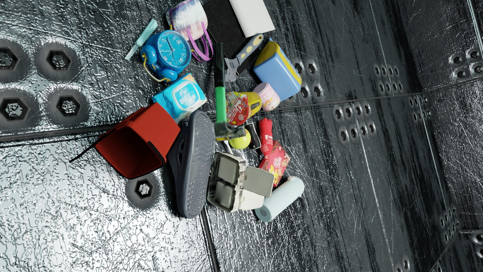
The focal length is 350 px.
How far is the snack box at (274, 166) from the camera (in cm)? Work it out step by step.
Endpoints: (276, 140), (274, 187)
Actual size ≈ 15.4 cm
Size in pixels = √((276 − 274)² + (187 − 140)²) = 47 px
Distance from the camera = focal length × actual size / size in pixels = 350 × 15.4 / 47 = 114.7 cm
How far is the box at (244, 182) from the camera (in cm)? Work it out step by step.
Endpoints: (208, 182), (273, 182)
Actual size ≈ 16.7 cm
Size in pixels = 273 − 208 = 65 px
Distance from the camera = focal length × actual size / size in pixels = 350 × 16.7 / 65 = 89.9 cm
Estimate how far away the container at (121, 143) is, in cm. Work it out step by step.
Endpoints: (70, 162), (155, 103)
Actual size ≈ 21.4 cm
Size in pixels = √((155 − 70)² + (162 − 103)²) = 103 px
Distance from the camera = focal length × actual size / size in pixels = 350 × 21.4 / 103 = 72.7 cm
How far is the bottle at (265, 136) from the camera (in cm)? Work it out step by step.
Endpoints: (265, 117), (267, 159)
Actual size ≈ 13.4 cm
Size in pixels = √((267 − 265)² + (159 − 117)²) = 42 px
Distance from the camera = focal length × actual size / size in pixels = 350 × 13.4 / 42 = 111.7 cm
